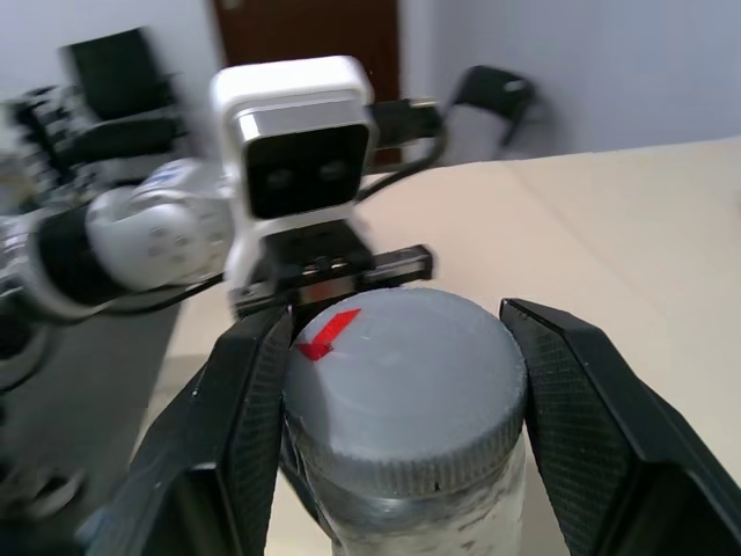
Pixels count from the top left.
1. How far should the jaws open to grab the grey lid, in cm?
Best guess: 4.3 centimeters.
